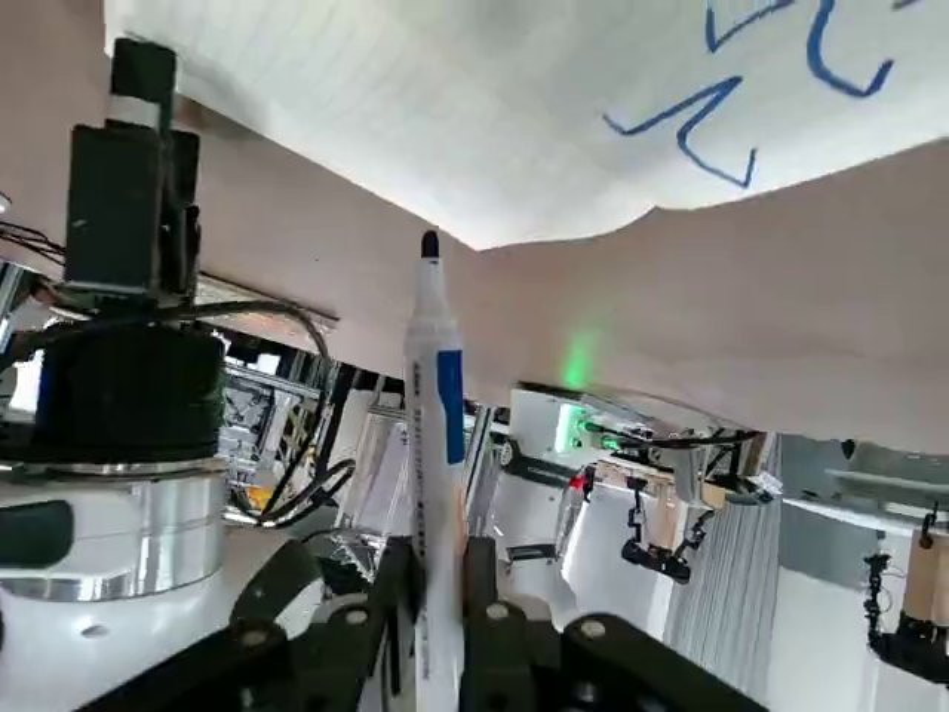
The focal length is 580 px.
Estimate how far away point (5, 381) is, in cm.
24.0
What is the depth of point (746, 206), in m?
0.24
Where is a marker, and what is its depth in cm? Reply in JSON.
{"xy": [433, 341], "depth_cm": 12.9}
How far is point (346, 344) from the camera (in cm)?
103.8
